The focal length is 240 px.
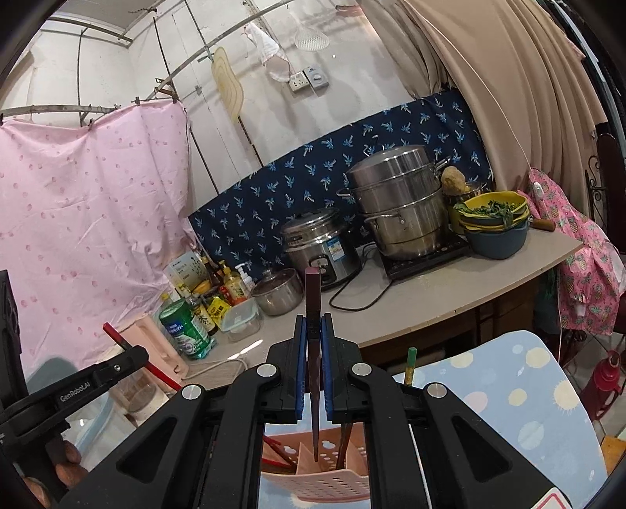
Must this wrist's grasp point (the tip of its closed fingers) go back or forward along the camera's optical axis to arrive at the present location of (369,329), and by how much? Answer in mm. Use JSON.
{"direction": "forward", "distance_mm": 443}

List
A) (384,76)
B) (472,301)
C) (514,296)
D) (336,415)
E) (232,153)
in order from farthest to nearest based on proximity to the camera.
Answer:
(232,153) → (384,76) → (514,296) → (472,301) → (336,415)

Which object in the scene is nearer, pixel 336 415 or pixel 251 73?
pixel 336 415

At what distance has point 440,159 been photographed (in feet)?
2.800

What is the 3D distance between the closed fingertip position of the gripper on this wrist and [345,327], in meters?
0.515

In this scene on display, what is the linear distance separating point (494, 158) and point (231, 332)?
1.198 meters

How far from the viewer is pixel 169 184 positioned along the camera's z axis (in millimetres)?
973

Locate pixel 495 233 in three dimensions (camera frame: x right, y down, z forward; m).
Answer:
(0.470, -0.078, 0.498)

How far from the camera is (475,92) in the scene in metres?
0.617

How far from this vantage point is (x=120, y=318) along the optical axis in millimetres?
622

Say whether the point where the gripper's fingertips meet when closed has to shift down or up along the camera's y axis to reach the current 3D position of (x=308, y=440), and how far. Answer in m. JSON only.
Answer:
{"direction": "down", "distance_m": 0.193}

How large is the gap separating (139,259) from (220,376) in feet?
1.989

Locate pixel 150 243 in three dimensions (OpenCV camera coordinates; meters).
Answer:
(-0.714, -0.084, 0.874)

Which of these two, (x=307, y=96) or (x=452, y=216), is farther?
(x=307, y=96)

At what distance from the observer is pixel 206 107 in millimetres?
996

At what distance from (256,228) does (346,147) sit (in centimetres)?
55.2

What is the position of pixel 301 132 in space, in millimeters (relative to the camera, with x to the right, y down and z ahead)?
(-62, -608, 1019)

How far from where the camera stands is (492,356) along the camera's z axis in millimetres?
343

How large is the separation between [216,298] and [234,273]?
0.146 metres

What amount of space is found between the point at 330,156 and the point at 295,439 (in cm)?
96.2

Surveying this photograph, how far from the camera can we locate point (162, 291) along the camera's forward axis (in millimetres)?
879

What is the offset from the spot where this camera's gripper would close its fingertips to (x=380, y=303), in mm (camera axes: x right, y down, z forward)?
(182, 74, 520)

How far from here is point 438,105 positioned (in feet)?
2.499

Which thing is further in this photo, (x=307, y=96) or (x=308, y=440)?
(x=307, y=96)

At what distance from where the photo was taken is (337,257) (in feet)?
2.681

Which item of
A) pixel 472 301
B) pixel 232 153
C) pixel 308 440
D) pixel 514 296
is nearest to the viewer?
pixel 308 440

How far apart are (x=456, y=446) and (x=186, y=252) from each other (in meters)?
1.284
